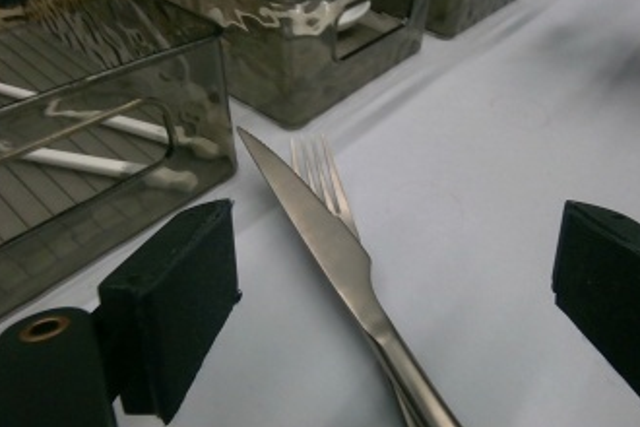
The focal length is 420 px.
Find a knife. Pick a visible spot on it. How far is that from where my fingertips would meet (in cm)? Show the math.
Where the fingertips would meet: pixel (394, 224), depth ≈ 11.4 cm
Knife: pixel (342, 259), depth ≈ 17.3 cm
Ahead = object depth - fingertip depth = 17.3 - 11.4 = 5.9 cm
Right of the fingertips ≈ -1.6 cm
Down from the fingertips ≈ 1.8 cm
Total distance = √(ahead² + right² + down²) = √(5.9² + (-1.6)² + 1.8²) = 6.4 cm
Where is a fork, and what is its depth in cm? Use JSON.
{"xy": [311, 154], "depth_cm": 23.8}
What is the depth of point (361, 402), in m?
0.150
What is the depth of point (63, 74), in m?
0.272
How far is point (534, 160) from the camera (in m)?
0.251
